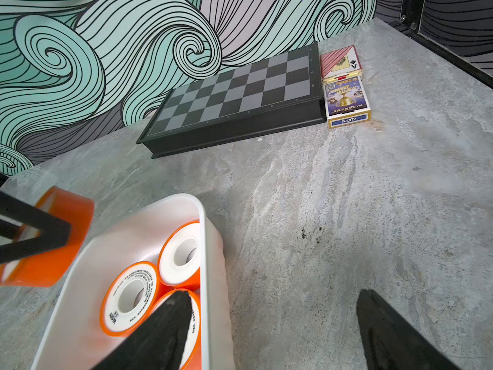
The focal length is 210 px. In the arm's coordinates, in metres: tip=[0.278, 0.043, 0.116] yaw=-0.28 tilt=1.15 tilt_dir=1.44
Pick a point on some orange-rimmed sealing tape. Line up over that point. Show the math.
Orange-rimmed sealing tape: at (136, 289)
Going straight down, the gripper lands at: (311, 328)
Error right in the image ≈ -0.187 m
Error up in the image ≈ 0.035 m
Image right, in the arm's axes = (cos(yaw), sin(yaw)) = (cos(-0.28), sin(-0.28)) = (0.961, -0.276)
Image up, in the arm's axes = (-sin(yaw), cos(yaw)) = (0.276, 0.961)
Move = error right × image right + error up × image up = -0.187 × (0.961, -0.276) + 0.035 × (0.276, 0.961) = (-0.170, 0.085) m
Target = tip + move = (0.278, 0.043) + (-0.170, 0.085) = (0.108, 0.128) m
Length of the move = √((-0.170)² + 0.085²) = 0.190 m
Already lined up (within 0.02 m)? 0.190 ≥ 0.02, so no
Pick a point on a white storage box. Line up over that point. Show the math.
White storage box: at (75, 344)
Going straight down, the gripper lands at: (311, 328)
Error right in the image ≈ -0.214 m
Error up in the image ≈ -0.013 m
Image right, in the arm's axes = (cos(yaw), sin(yaw)) = (cos(-0.28), sin(-0.28)) = (0.961, -0.276)
Image up, in the arm's axes = (-sin(yaw), cos(yaw)) = (0.276, 0.961)
Move = error right × image right + error up × image up = -0.214 × (0.961, -0.276) + (-0.013) × (0.276, 0.961) = (-0.209, 0.047) m
Target = tip + move = (0.278, 0.043) + (-0.209, 0.047) = (0.069, 0.090) m
Length of the move = √((-0.209)² + 0.047²) = 0.214 m
Already lined up (within 0.02 m)? 0.214 ≥ 0.02, so no
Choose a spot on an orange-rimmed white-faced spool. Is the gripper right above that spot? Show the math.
Orange-rimmed white-faced spool: at (38, 270)
Going straight down, the gripper lands at: (311, 328)
Error right in the image ≈ -0.182 m
Error up in the image ≈ 0.027 m
Image right, in the arm's axes = (cos(yaw), sin(yaw)) = (cos(-0.28), sin(-0.28)) = (0.961, -0.276)
Image up, in the arm's axes = (-sin(yaw), cos(yaw)) = (0.276, 0.961)
Move = error right × image right + error up × image up = -0.182 × (0.961, -0.276) + 0.027 × (0.276, 0.961) = (-0.167, 0.076) m
Target = tip + move = (0.278, 0.043) + (-0.167, 0.076) = (0.111, 0.119) m
Length of the move = √((-0.167)² + 0.076²) = 0.183 m
Lined up (within 0.02 m)? 0.183 ≥ 0.02, so no
